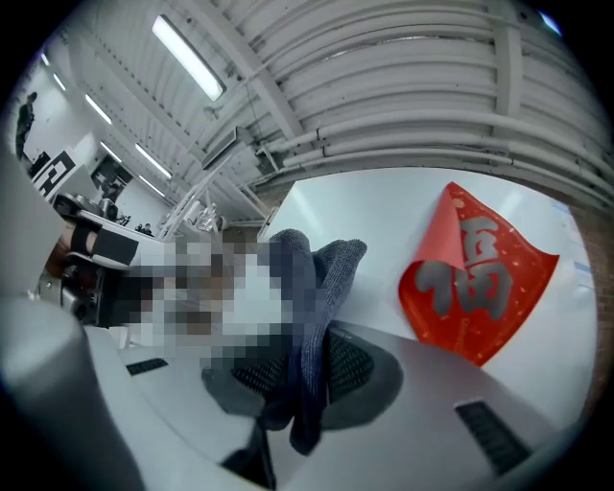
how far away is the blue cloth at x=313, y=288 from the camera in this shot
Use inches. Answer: It's roughly 3.8 in from the lens.
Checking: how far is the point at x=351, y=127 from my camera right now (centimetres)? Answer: It's about 84.0 cm away.
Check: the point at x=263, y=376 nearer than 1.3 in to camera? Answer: No.
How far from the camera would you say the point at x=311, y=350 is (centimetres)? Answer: 7.9 cm from the camera.
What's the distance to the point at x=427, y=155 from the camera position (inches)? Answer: Its depth is about 32.4 in.
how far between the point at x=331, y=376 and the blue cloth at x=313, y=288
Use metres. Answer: approx 0.060 m
